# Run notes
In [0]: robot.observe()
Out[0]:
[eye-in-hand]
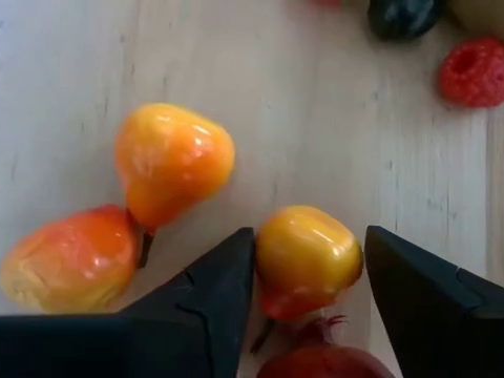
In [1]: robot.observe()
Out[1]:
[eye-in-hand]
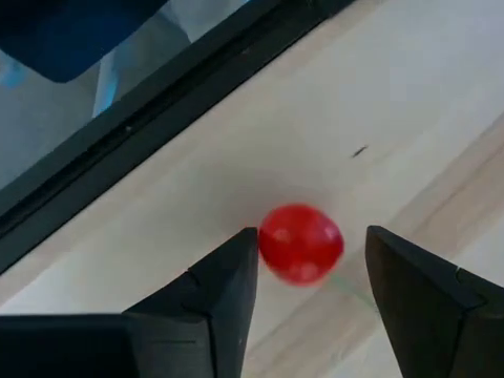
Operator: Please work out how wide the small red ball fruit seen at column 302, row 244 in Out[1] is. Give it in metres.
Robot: about 0.026 m
